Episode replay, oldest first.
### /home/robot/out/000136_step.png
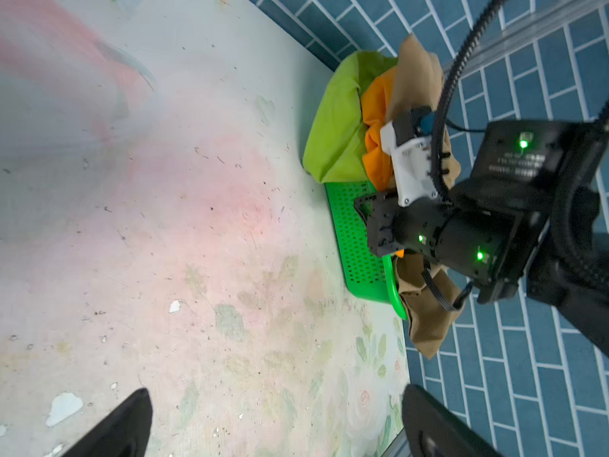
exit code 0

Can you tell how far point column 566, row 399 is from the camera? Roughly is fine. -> 514mm.
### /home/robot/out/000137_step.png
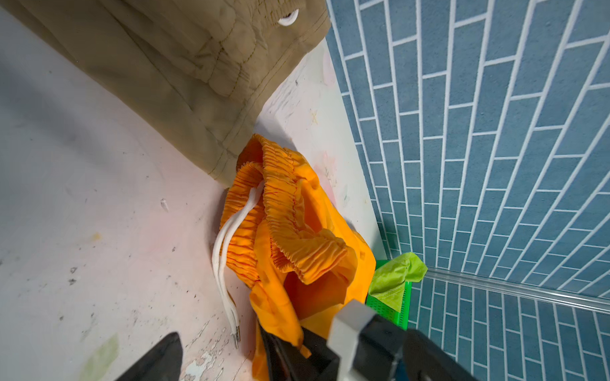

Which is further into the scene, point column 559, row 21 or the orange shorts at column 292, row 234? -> Point column 559, row 21.
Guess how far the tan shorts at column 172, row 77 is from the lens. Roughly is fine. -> 159mm.
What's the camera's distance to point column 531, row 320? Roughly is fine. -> 753mm.
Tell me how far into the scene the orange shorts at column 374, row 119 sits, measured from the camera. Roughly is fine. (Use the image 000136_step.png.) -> 354mm.
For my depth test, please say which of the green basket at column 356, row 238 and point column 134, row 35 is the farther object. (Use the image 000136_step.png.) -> The green basket at column 356, row 238.
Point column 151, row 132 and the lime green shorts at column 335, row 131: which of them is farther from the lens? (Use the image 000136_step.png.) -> The lime green shorts at column 335, row 131.
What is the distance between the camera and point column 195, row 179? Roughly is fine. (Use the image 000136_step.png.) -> 273mm.
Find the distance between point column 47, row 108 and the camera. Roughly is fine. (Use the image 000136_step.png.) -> 184mm.
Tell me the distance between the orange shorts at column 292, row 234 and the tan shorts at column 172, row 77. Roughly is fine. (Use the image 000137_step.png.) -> 137mm.
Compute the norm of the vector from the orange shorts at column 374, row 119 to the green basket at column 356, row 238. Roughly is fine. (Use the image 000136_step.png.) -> 172mm.
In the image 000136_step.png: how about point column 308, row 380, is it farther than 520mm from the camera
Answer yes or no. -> No.
